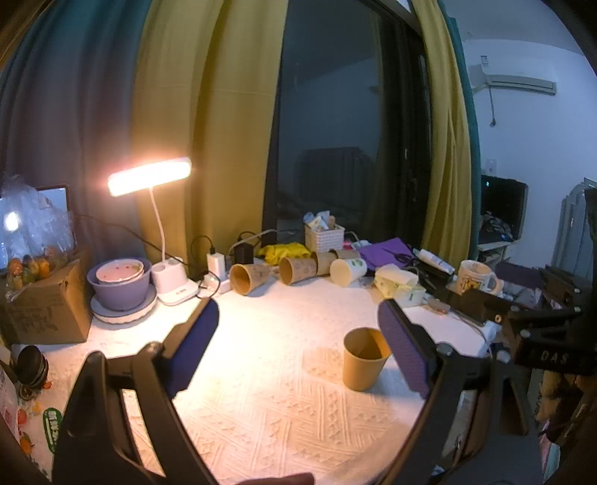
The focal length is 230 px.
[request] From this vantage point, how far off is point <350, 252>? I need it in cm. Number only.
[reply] 65.1
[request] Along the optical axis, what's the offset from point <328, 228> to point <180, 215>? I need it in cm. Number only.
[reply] -20.4
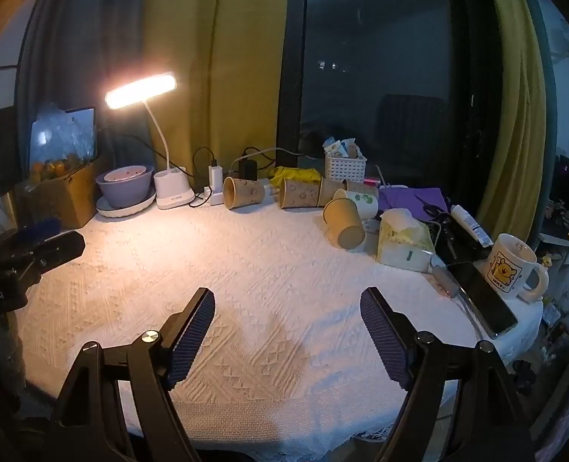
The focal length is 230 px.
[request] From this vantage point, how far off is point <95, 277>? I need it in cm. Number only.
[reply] 28.2
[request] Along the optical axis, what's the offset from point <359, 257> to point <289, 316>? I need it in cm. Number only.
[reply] -10.8
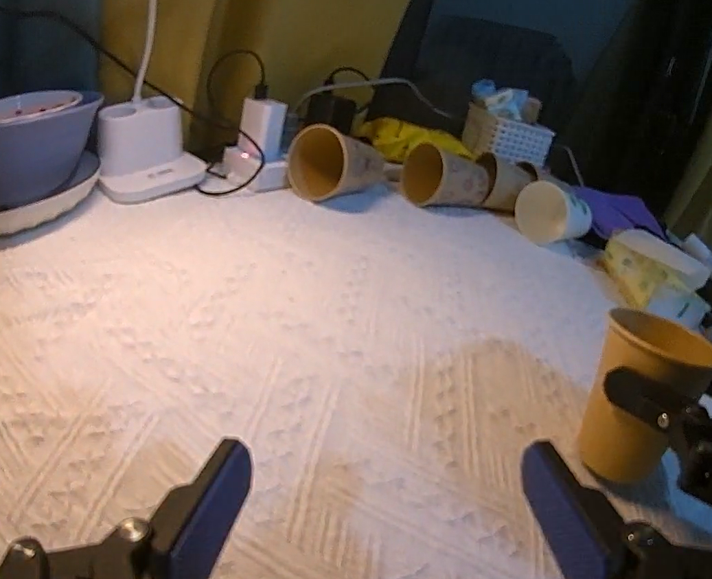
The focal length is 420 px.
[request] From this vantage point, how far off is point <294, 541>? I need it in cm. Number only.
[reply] 13.4
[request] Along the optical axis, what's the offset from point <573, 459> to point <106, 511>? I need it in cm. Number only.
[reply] -7.2
